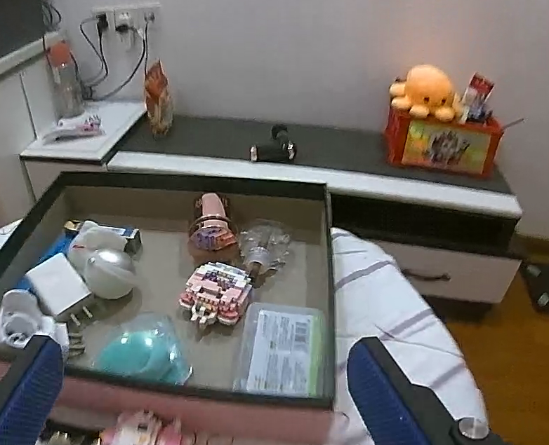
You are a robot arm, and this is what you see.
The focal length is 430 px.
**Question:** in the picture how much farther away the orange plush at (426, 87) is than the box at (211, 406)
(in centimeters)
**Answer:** ~83.2 centimetres

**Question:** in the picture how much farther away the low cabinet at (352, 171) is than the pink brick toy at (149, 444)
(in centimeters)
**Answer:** ~91.9 centimetres

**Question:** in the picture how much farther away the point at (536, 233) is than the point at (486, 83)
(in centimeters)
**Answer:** ~31.1 centimetres

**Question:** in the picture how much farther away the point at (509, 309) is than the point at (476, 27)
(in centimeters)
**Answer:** ~16.8 centimetres

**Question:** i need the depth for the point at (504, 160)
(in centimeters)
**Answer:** ~135.3 centimetres

